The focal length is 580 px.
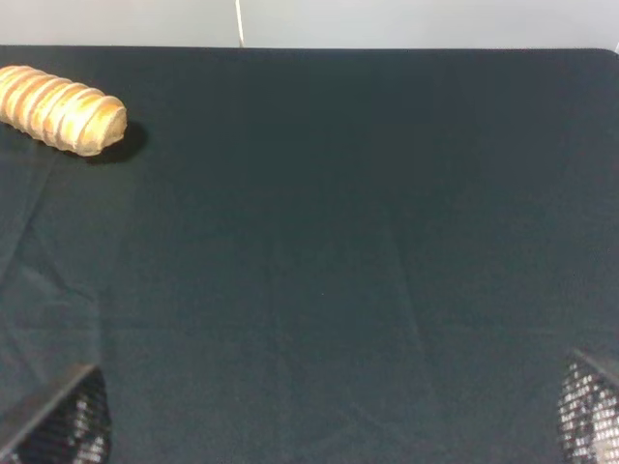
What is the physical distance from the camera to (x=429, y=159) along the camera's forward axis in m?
0.53

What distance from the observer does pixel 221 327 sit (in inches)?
16.13

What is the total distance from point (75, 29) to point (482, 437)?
555 millimetres

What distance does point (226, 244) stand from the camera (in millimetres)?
458

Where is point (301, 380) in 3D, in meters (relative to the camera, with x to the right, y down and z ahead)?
(-0.004, 0.095, 0.385)

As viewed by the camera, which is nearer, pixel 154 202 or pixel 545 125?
pixel 154 202

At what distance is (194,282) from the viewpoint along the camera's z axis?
1.421 ft

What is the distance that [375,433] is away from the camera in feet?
1.19

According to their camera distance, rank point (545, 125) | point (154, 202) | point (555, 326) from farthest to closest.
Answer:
point (545, 125) → point (154, 202) → point (555, 326)

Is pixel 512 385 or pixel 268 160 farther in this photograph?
pixel 268 160

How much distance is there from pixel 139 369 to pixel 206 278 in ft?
0.27

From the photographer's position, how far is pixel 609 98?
1.959 ft

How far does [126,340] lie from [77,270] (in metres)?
0.08

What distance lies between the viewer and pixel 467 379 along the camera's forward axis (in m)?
0.39

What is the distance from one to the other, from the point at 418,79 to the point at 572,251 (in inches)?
9.83

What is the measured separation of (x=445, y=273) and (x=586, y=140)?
0.22 m

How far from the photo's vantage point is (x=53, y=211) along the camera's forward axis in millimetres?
476

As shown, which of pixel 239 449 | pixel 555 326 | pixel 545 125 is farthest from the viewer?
pixel 545 125

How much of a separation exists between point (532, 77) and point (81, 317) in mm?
499

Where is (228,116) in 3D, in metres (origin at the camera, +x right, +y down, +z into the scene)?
(-0.076, -0.115, 0.562)

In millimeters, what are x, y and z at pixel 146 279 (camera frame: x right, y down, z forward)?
(-119, 32, 434)

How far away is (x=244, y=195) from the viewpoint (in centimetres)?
49.3

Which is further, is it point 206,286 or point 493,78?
point 493,78
